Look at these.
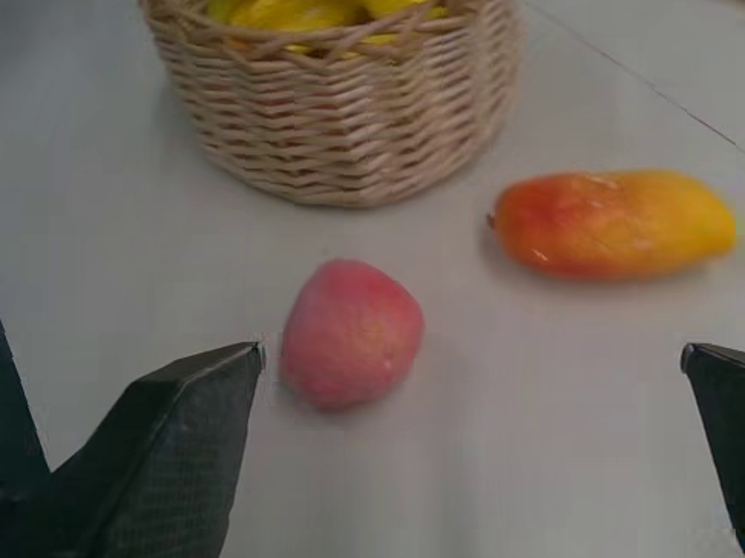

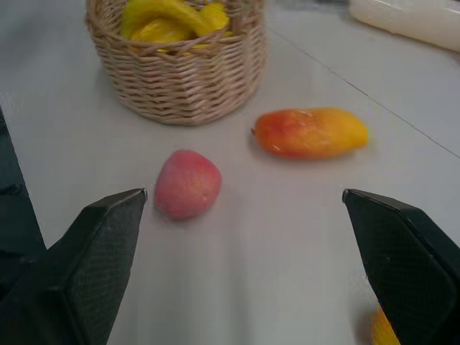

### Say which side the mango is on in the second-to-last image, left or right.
right

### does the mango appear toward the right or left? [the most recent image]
right

